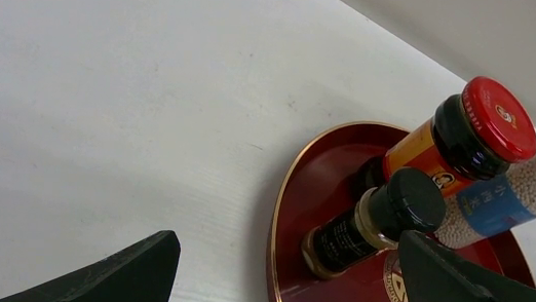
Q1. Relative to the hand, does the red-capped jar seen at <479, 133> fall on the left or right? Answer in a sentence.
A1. The lateral correction needed for the red-capped jar seen at <479, 133> is to the right.

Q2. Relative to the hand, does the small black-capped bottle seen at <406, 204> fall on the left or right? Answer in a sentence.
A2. The lateral correction needed for the small black-capped bottle seen at <406, 204> is to the right.

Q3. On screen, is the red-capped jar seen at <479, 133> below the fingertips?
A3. No.

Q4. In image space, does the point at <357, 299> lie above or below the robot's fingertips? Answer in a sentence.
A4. The point at <357, 299> appears below the robot's fingertips in the photo.

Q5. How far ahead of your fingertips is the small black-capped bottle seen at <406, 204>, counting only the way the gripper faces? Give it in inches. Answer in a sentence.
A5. Counting only the direction the gripper points, the small black-capped bottle seen at <406, 204> is ahead of the jaw tips by 2.1 inches.

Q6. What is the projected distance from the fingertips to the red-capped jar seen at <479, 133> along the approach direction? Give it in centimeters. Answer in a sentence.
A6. The gripper's remaining advance to be level with the red-capped jar seen at <479, 133> is 10.9 centimeters.

